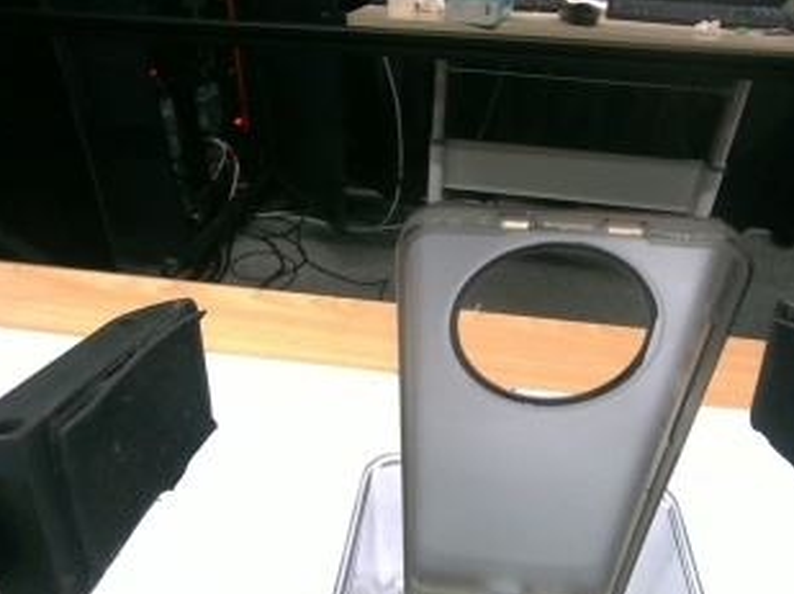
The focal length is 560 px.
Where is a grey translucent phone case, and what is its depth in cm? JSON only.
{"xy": [538, 471], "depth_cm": 17.3}
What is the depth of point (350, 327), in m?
0.39
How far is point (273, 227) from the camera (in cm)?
195.6
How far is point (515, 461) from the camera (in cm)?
17.2
